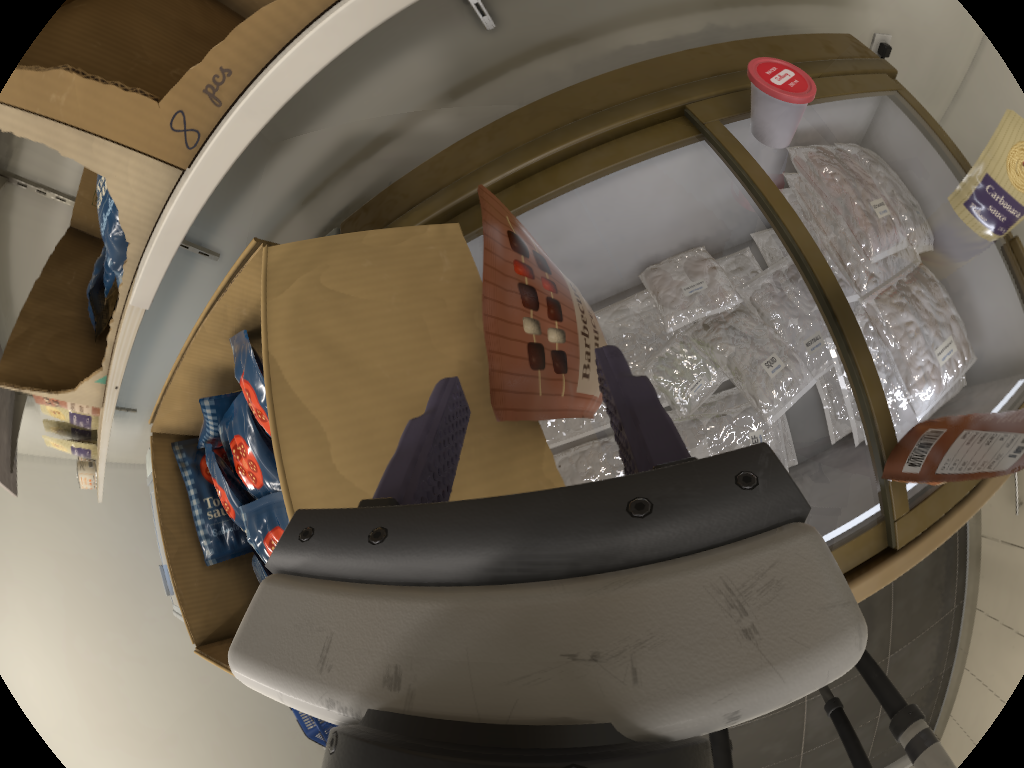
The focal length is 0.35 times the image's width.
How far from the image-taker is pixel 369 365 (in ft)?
0.666

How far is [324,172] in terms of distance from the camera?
0.473 m

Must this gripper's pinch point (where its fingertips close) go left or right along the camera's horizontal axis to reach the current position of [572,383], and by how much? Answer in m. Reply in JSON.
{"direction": "right", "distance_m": 0.032}

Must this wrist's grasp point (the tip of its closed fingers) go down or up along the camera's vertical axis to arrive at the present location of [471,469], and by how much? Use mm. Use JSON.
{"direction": "down", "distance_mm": 50}

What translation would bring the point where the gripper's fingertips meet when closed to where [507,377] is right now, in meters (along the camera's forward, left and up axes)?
(0.016, 0.010, 0.002)

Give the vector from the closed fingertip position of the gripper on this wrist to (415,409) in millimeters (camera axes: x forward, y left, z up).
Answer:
(49, 64, -16)

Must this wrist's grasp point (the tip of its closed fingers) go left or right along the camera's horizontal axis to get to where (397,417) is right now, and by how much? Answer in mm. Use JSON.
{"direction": "left", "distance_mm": 73}

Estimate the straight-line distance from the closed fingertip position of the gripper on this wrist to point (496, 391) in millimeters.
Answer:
17

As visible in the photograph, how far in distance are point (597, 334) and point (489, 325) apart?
0.136m

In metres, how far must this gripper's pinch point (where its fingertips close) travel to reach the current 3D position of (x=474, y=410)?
0.070

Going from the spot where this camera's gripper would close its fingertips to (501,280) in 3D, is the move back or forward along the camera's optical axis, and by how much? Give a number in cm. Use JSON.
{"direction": "forward", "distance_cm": 2.7}

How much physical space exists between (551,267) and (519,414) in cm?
11.5

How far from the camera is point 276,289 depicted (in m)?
0.201

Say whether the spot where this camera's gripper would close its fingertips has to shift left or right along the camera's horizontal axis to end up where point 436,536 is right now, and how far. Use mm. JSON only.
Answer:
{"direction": "left", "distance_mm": 22}

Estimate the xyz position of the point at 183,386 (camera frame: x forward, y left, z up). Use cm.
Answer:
(30.7, 40.7, -0.3)

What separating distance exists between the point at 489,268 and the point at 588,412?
0.516 feet

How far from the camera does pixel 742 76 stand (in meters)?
0.261

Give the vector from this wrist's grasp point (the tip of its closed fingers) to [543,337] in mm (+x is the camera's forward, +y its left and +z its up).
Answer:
(52, -11, 26)

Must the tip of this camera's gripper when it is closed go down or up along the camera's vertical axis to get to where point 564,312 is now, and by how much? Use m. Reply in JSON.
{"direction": "up", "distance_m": 0.046}

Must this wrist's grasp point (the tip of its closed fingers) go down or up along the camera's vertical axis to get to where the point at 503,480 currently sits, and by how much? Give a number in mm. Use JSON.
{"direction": "down", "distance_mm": 57}
